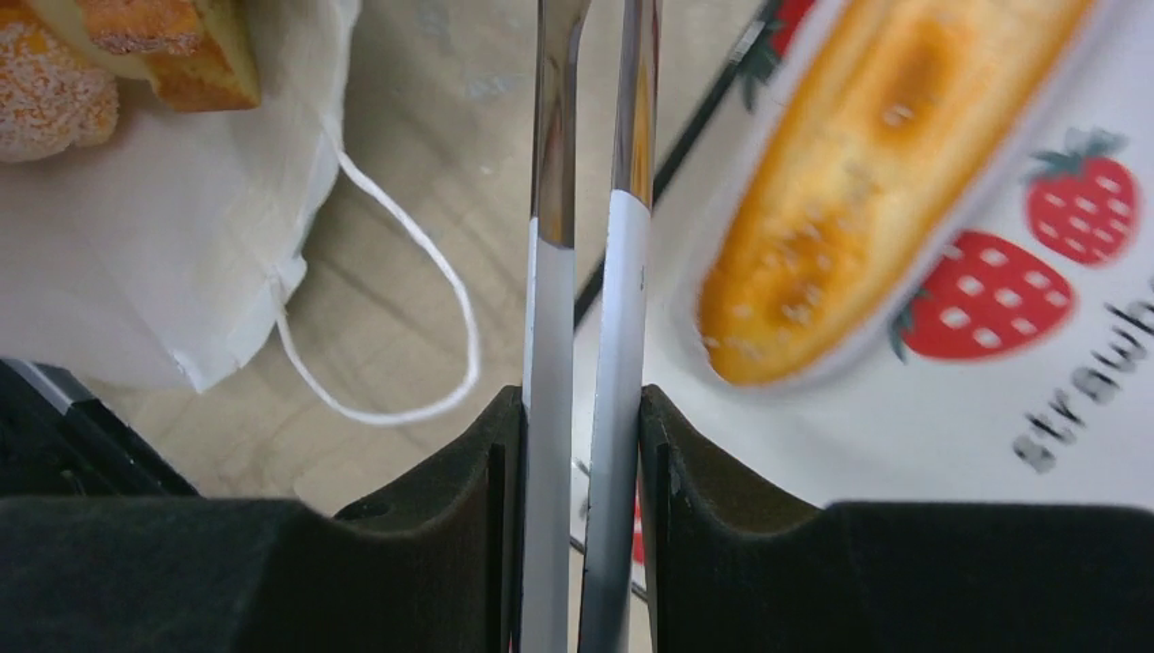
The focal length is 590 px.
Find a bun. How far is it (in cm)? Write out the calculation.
Pixel: (923, 78)
Endpoints: (787, 107), (945, 215)
Size in pixels = √((945 − 787)² + (215 − 107)²) = 191 px
Physical size ≈ 5.4 cm
Distance = focal length × physical size / size in pixels = 590 × 5.4 / 191 = 16.7 cm
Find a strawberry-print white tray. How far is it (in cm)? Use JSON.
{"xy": [983, 408], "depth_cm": 20.3}
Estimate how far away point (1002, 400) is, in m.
0.201
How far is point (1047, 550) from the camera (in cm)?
3.3
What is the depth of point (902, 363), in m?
0.208
